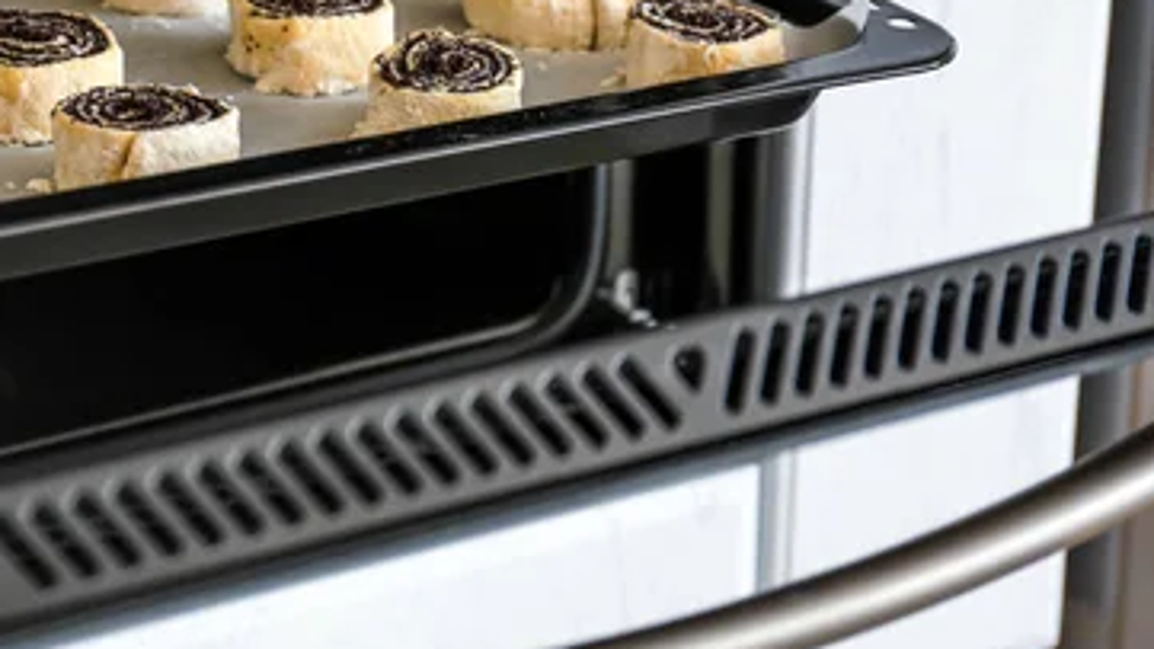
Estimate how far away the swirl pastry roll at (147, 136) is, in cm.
129.5
